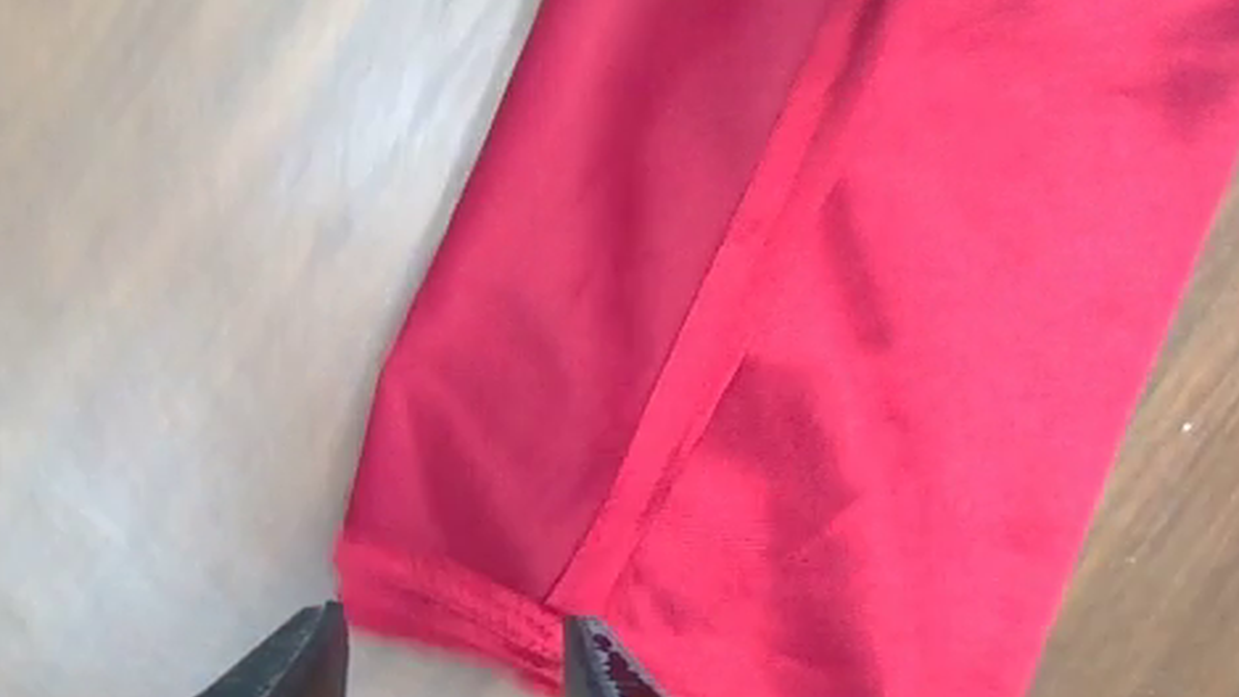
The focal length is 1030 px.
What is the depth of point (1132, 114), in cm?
23.6
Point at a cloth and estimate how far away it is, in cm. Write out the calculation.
Pixel: (770, 363)
Opposite edges: (510, 87), (1153, 350)
Size in the image = √((1153 - 510)² + (350 - 87)²) = 695 px
Physical size ≈ 16.3 cm
Depth = focal length × physical size / size in the image = 1030 × 16.3 / 695 = 24.2 cm
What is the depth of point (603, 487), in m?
0.232
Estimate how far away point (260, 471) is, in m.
0.229
